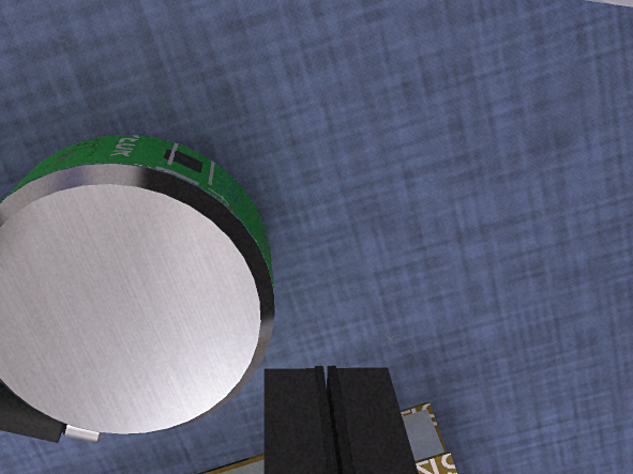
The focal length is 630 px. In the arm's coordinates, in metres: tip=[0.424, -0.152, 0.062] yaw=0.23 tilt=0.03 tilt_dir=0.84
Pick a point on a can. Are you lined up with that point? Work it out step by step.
Can: at (122, 287)
Going straight down, the gripper lands at: (291, 223)
Offset right in the picture ≈ -0.047 m
Offset up in the picture ≈ -0.001 m
Picture right, in the arm's axes = (cos(yaw), sin(yaw)) = (cos(0.23), sin(0.23)) = (0.974, 0.228)
Picture up, in the arm's axes = (-sin(yaw), cos(yaw)) = (-0.228, 0.974)
Move = offset right × picture right + offset up × picture up = -0.047 × (0.974, 0.228) + (-0.001) × (-0.228, 0.974) = (-0.046, -0.012) m
Target = tip + move = (0.424, -0.152) + (-0.046, -0.012) = (0.378, -0.164) m
Length of the move = √((-0.046)² + (-0.012)²) = 0.048 m
Lined up (within 0.02 m)? 0.048 ≥ 0.02, so no
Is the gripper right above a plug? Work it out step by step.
Plug: at (24, 417)
Going straight down, the gripper lands at: (291, 223)
Offset right in the picture ≈ -0.088 m
Offset up in the picture ≈ -0.060 m
Picture right, in the arm's axes = (cos(yaw), sin(yaw)) = (cos(0.23), sin(0.23)) = (0.974, 0.228)
Picture up, in the arm's axes = (-sin(yaw), cos(yaw)) = (-0.228, 0.974)
Move = offset right × picture right + offset up × picture up = -0.088 × (0.974, 0.228) + (-0.060) × (-0.228, 0.974) = (-0.072, -0.079) m
Target = tip + move = (0.424, -0.152) + (-0.072, -0.079) = (0.352, -0.231) m
Length of the move = √((-0.072)² + (-0.079)²) = 0.107 m
Lined up (within 0.02 m)? 0.107 ≥ 0.02, so no
